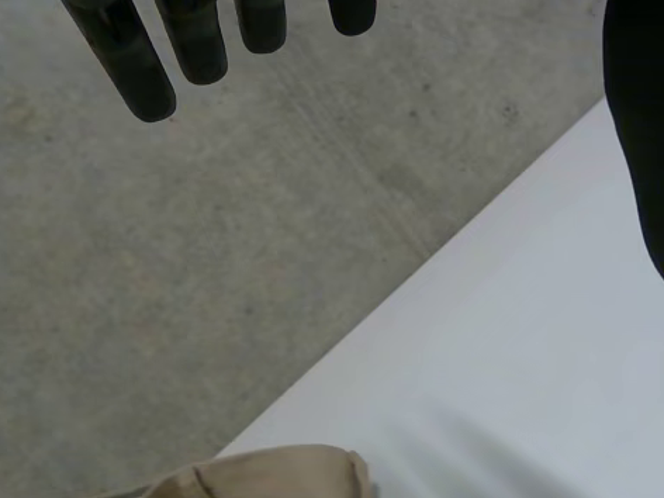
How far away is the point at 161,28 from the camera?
60.8 cm

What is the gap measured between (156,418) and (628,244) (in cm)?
50.8

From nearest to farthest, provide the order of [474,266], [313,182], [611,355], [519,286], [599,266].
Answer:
1. [611,355]
2. [599,266]
3. [519,286]
4. [474,266]
5. [313,182]

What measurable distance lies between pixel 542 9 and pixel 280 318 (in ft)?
1.772

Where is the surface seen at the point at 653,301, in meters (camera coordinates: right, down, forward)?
(0.192, 0.032, 0.318)

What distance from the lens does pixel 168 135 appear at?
61.7 cm

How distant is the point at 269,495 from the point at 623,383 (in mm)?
218

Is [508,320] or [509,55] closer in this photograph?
[508,320]

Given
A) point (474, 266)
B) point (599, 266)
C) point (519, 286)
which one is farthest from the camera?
point (474, 266)

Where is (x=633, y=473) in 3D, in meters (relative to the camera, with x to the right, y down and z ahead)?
(0.133, 0.099, 0.235)

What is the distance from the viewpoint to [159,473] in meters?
0.624

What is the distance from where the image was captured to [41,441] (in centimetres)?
59.5

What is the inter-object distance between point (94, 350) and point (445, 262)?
0.396 m

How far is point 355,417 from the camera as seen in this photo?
18.47 inches

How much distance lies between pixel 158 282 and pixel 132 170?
12.3 centimetres

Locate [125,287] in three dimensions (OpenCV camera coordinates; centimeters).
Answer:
(-22.2, 4.2, 61.1)

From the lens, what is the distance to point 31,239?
1.928 ft

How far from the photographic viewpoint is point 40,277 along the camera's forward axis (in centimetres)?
59.0

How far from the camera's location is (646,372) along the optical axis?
27.8 centimetres

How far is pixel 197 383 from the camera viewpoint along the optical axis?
2.072 ft

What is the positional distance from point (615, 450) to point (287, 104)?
0.511m

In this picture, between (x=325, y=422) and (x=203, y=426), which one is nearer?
(x=325, y=422)

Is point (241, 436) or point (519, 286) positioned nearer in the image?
point (519, 286)
